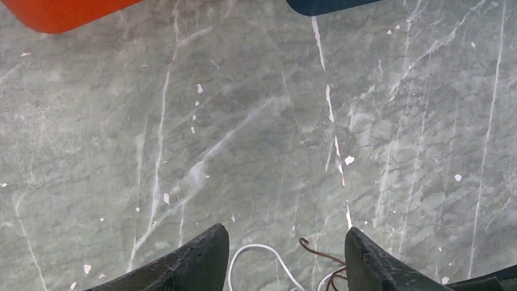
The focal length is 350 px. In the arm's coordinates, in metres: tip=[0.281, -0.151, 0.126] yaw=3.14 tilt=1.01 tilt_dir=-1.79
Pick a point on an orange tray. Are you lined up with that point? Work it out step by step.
Orange tray: at (53, 12)
Going straight down, the gripper lands at: (240, 225)
Error right in the picture ≈ -0.120 m
Error up in the picture ≈ 0.126 m
Picture right, in the arm's axes = (cos(yaw), sin(yaw)) = (cos(3.14), sin(3.14)) = (-1.000, 0.002)
Picture up, in the arm's axes = (-sin(yaw), cos(yaw)) = (-0.002, -1.000)
Move = error right · picture right + error up · picture up = -0.120 · (-1.000, 0.002) + 0.126 · (-0.002, -1.000) = (0.120, -0.126) m
Goal = tip + move = (0.281, -0.151) + (0.120, -0.126) = (0.401, -0.277) m
Length of the move = √(0.120² + (-0.126)²) = 0.174 m
Lined up (within 0.02 m)? 0.174 ≥ 0.02, so no
